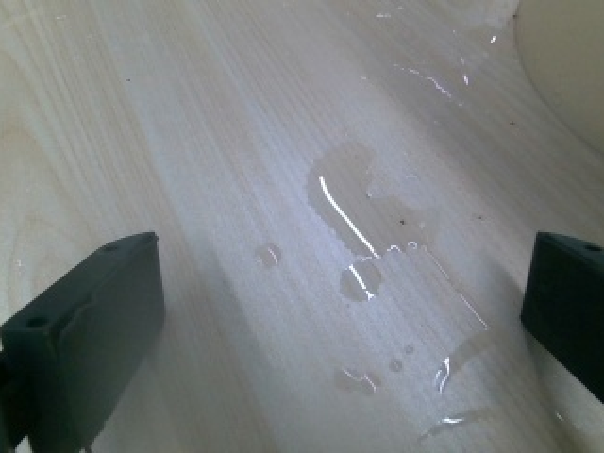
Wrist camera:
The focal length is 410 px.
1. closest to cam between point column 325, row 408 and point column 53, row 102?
Point column 325, row 408.
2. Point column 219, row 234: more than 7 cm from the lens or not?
Yes.
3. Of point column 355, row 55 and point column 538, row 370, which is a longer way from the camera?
Point column 355, row 55.
